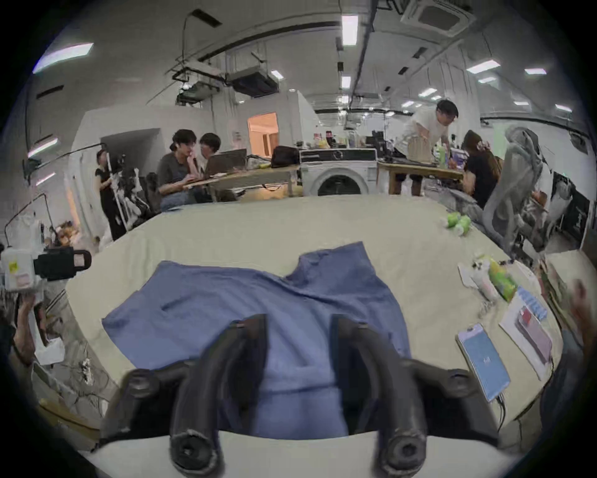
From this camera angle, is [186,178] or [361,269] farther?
[186,178]

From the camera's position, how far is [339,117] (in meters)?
6.57

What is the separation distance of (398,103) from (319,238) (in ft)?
30.30

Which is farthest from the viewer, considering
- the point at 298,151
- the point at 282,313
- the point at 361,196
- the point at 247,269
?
the point at 298,151

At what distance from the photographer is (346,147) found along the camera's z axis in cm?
122.9

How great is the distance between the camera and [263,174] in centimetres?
123.4

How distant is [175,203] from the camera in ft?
4.31

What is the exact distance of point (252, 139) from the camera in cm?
573.8

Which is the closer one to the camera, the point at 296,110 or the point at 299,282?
the point at 299,282

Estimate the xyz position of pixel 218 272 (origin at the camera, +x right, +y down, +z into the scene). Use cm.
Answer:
(-21.0, 8.7, 42.7)

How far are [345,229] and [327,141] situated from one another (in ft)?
3.95

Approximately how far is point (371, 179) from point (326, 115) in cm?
736.8

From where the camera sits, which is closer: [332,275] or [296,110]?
[332,275]

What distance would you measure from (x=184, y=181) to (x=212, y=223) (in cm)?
89.0

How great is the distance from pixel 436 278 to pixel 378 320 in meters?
0.21

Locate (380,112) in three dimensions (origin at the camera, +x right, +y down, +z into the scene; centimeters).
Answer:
(375.9, -580.0, 614.7)

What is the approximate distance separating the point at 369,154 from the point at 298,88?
7.30 meters

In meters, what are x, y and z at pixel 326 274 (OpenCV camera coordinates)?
(0.062, 0.079, 0.386)

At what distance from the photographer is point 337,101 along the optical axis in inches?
240.71

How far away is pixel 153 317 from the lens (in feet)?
0.94

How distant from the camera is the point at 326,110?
6432 mm

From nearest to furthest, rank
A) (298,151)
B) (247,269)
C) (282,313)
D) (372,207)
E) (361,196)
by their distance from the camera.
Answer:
(282,313), (247,269), (372,207), (361,196), (298,151)

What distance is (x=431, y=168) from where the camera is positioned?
1033mm
